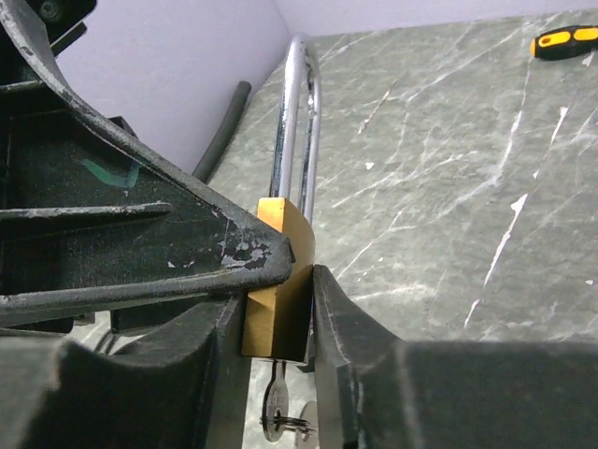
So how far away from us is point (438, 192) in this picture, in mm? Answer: 422 mm.
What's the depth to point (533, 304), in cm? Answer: 31.7 cm.
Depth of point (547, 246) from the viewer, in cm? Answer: 33.7 cm.
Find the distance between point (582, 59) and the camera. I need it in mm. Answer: 430 mm.
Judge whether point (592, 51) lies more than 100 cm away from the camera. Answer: Nope.
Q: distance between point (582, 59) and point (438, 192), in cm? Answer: 21.5 cm.
